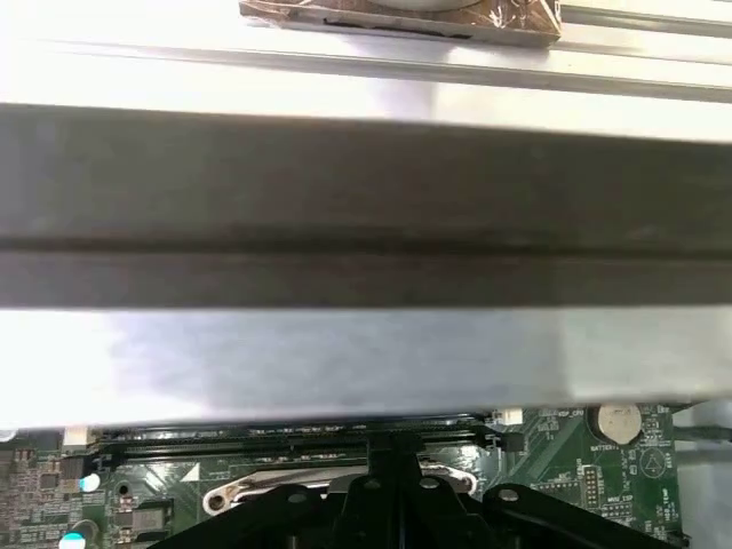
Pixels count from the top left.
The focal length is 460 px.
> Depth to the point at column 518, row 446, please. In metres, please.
0.167
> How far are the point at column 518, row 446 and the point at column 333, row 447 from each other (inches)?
2.7
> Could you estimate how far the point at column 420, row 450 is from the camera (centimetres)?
17.0
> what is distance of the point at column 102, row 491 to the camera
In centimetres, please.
15.8
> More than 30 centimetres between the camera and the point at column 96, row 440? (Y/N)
N
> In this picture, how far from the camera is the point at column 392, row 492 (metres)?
0.102
